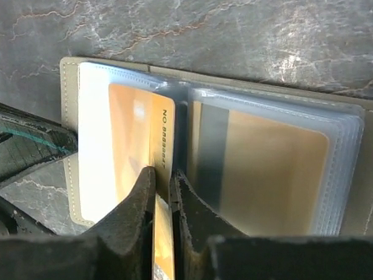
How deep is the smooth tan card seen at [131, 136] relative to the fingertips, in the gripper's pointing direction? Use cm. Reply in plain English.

Depth-wise, along the approach, the smooth tan card seen at [131, 136] lies in front of the fingers by 2.0 centimeters.

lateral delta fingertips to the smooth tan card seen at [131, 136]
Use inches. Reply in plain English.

The lateral move that lines the hand up with the smooth tan card seen at [131, 136] is 0.6 inches left.

